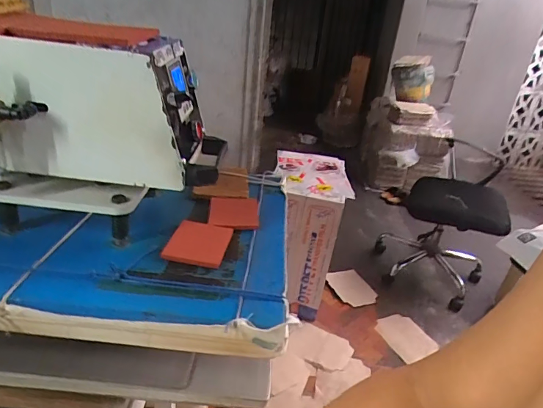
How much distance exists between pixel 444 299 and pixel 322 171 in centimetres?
106.3

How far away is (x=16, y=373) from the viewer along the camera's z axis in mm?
526

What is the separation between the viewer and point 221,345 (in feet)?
1.53

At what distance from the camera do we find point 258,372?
0.54m

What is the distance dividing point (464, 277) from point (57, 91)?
99.27 inches

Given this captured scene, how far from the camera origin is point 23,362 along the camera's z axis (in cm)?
53.1

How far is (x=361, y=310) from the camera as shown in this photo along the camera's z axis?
2110 millimetres

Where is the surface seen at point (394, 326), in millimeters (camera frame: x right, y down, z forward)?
(612, 612, 2038)

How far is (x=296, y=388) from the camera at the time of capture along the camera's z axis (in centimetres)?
157.9

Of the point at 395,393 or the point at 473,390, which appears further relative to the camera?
the point at 395,393

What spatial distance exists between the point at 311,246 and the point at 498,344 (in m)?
1.55

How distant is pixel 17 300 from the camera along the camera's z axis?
45.1 cm

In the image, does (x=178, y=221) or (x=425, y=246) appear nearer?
(x=178, y=221)

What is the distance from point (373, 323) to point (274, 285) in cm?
166.1

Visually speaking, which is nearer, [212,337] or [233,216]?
[212,337]

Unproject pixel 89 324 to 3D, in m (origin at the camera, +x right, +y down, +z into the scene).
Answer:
(-0.204, 0.135, 0.459)

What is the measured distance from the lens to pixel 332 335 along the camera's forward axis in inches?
75.42

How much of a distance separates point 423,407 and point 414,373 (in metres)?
0.03

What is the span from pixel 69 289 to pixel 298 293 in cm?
152.5

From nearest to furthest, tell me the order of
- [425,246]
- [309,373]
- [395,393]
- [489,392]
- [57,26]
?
[489,392] < [395,393] < [57,26] < [309,373] < [425,246]

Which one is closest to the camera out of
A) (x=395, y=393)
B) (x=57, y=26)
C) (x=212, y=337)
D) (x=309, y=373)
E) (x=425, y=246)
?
(x=395, y=393)

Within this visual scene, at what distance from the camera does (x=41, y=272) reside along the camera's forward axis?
1.596ft

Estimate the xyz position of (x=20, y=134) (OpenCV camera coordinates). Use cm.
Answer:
(-29.9, -8.3, 48.8)
